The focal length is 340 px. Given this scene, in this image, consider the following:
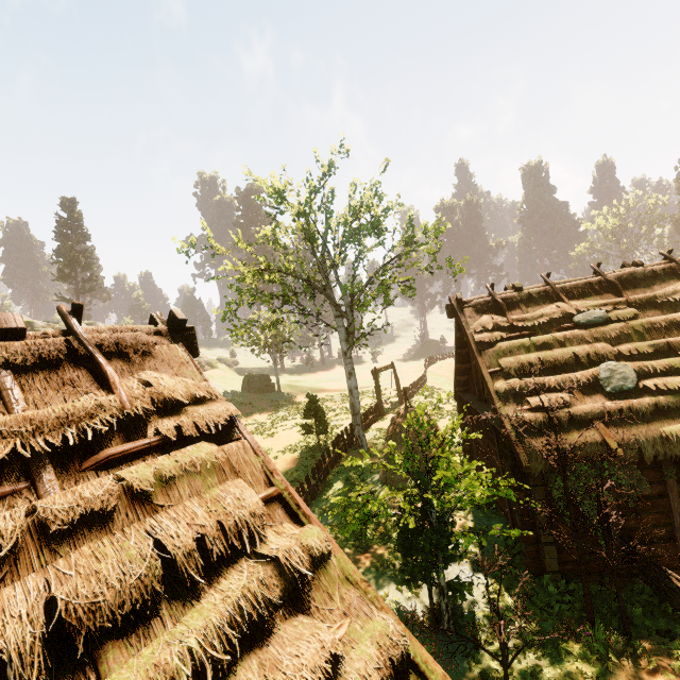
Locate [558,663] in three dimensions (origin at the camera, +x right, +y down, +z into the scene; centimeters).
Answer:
(440, 652, 685)

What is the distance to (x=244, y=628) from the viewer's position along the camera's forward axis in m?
2.82

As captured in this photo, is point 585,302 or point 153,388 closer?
point 153,388

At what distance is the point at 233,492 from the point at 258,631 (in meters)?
1.26

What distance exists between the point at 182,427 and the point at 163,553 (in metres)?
1.39

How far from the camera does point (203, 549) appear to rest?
334 cm

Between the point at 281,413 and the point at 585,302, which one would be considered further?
the point at 281,413

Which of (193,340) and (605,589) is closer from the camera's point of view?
(193,340)

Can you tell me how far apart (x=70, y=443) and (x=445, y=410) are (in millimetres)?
25782

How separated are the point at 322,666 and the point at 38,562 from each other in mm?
2409

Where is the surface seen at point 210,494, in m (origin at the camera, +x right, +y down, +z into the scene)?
(-1.40, 1.68, 3.69)

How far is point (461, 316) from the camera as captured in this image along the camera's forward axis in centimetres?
1238

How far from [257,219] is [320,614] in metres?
80.8

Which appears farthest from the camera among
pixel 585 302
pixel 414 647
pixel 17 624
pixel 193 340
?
pixel 585 302

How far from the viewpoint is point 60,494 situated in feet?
10.0

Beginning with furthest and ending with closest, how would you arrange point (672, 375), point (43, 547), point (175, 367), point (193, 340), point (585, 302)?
point (585, 302)
point (672, 375)
point (193, 340)
point (175, 367)
point (43, 547)

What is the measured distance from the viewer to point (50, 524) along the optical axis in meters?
2.82

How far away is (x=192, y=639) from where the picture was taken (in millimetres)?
2648

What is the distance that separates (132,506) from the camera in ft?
10.8

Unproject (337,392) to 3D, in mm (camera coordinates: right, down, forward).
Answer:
(-314, 6212, 40156)

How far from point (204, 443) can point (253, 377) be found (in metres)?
38.0

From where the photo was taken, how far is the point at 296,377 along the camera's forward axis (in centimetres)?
6059

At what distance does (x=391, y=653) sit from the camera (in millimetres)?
3123
